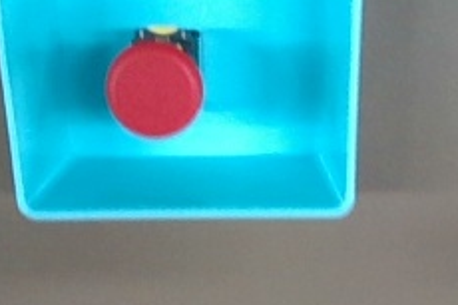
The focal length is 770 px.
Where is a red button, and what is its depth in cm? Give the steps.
Location: (152, 80)
Edges: (108, 88), (202, 88)
Size in pixels = 202 - 108 = 94 px
Actual size ≈ 3.7 cm
Distance from the camera = focal length · actual size / size in pixels = 770 · 3.7 / 94 = 30.3 cm
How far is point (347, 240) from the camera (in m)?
0.41
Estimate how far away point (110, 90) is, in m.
0.30
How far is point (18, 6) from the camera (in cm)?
31.4
